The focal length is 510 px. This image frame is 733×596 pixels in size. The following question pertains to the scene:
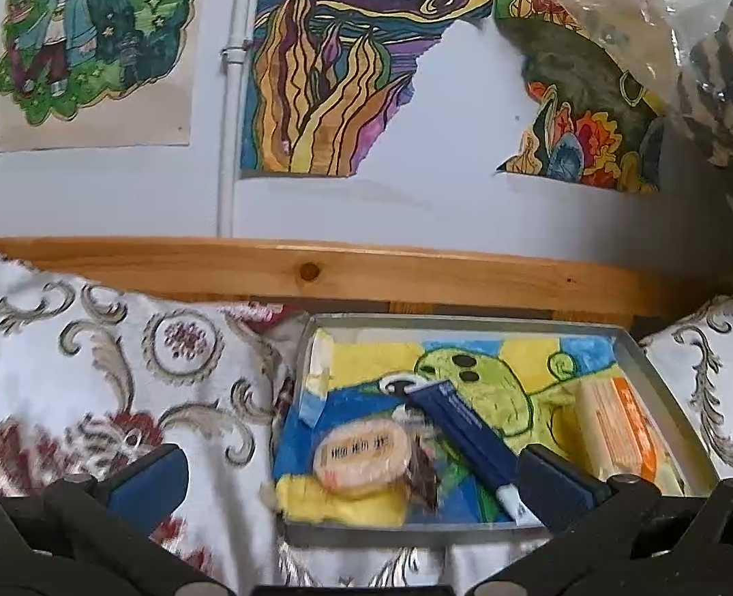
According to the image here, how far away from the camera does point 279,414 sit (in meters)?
0.39

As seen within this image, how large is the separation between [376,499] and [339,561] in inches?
2.10

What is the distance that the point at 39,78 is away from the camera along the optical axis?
45.6cm

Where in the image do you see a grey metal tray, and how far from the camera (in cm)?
(667, 395), 42.9 cm

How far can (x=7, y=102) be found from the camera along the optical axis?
0.46m

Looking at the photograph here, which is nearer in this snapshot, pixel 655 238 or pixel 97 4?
pixel 97 4

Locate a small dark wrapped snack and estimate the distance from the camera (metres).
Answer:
(423,470), 0.359 metres

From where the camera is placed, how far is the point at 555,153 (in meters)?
0.56

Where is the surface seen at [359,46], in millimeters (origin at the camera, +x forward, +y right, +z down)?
(502, -6, -271)

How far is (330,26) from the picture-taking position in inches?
19.31

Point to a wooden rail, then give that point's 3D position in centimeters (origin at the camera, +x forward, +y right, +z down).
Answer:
[279,266], at (49.7, -8.6, -3.2)

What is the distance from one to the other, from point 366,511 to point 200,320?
20.3cm

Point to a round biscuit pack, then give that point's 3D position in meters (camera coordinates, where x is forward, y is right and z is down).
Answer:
[362, 458], at (0.356, -0.003, 0.116)

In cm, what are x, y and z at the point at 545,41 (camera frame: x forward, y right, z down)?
(51.7, 21.0, -30.2)

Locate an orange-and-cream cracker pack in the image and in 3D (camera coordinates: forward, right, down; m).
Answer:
(623, 436), at (0.351, 0.201, 0.105)

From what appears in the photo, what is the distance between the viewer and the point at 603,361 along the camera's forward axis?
1.691 feet

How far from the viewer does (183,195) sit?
1.730 feet

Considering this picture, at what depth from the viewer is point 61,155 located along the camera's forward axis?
0.49m

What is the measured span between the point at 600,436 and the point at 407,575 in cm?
18.1

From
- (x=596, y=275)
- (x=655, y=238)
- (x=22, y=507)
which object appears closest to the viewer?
(x=22, y=507)

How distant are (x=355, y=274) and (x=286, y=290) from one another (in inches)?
2.80

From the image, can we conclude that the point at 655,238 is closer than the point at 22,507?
No

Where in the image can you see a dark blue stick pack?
(466, 443)
